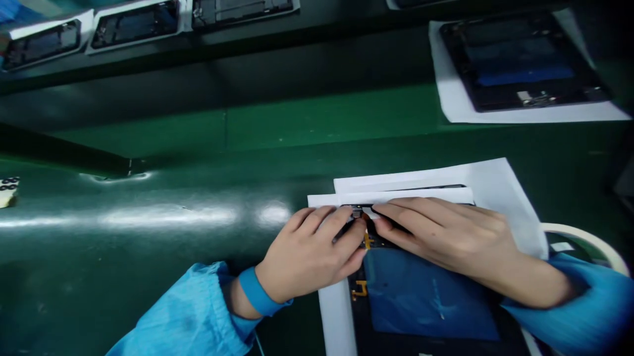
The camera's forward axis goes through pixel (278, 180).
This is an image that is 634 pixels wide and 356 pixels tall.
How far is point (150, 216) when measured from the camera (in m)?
0.260

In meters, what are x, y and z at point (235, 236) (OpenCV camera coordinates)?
(-0.062, 0.108, 0.231)

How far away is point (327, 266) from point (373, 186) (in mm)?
143

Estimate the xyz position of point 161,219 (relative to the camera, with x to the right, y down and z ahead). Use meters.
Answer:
(-0.187, 0.083, 0.256)

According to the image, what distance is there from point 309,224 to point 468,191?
21.0 cm

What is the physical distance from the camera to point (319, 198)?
228 mm

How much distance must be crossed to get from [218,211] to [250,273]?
0.384 ft

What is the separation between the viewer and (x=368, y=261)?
0.192 meters

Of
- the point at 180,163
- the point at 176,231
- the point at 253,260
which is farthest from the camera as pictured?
the point at 180,163

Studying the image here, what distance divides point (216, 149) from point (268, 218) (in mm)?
178

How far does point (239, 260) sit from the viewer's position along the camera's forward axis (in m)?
0.223

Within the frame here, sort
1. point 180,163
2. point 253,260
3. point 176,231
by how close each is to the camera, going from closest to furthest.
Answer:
point 253,260 < point 176,231 < point 180,163

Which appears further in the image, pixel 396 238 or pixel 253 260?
pixel 253 260

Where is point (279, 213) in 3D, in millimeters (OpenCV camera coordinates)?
(1, 63, 231)

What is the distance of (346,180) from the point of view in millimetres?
226

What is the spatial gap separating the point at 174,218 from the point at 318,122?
317mm

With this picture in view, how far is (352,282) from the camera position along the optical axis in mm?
186

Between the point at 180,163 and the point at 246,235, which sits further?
the point at 180,163

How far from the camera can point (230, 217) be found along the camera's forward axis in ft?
0.788

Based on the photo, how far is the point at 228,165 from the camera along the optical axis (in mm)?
263

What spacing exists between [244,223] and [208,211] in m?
0.065

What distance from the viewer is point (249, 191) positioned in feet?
0.812

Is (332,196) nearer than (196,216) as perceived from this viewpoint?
Yes
